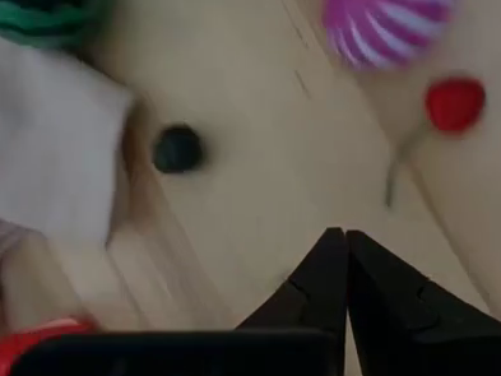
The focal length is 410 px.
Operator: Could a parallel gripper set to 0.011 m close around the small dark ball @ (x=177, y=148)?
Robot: no
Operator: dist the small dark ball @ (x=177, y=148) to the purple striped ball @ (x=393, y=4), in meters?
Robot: 0.116 m
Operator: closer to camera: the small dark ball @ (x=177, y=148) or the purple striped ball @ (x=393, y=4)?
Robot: the purple striped ball
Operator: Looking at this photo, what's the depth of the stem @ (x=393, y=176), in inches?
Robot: 7.4 in
